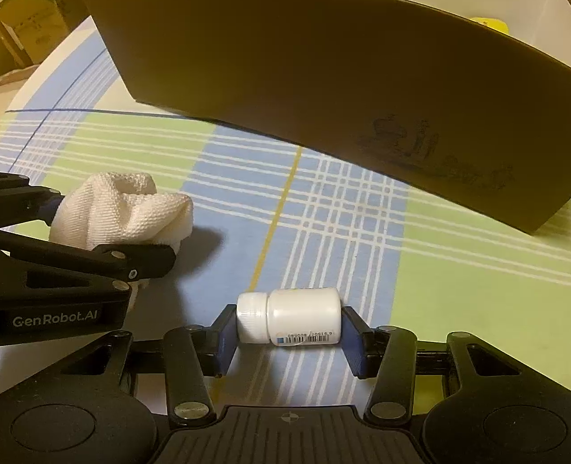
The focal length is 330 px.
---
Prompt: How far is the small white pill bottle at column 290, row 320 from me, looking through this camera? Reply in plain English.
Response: Roughly 12.9 cm from the viewpoint.

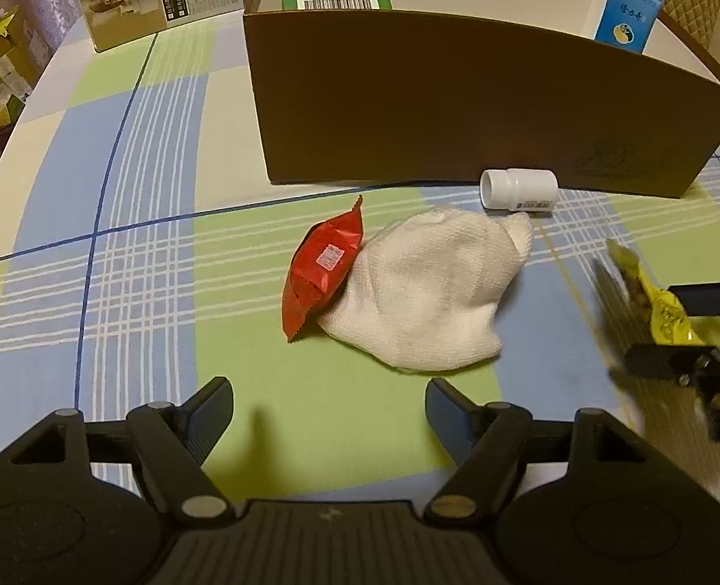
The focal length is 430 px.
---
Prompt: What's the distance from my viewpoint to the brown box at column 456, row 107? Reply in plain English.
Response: That's 21.5 cm.

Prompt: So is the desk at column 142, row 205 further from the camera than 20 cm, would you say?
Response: Yes

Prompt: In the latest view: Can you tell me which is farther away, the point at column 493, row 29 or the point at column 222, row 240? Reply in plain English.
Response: The point at column 222, row 240 is more distant.

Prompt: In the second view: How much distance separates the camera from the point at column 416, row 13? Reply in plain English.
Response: Somewhere near 16.5 cm.

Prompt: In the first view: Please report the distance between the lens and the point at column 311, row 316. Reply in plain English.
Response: Around 12.9 cm.

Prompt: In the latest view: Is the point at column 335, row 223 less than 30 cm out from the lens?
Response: Yes

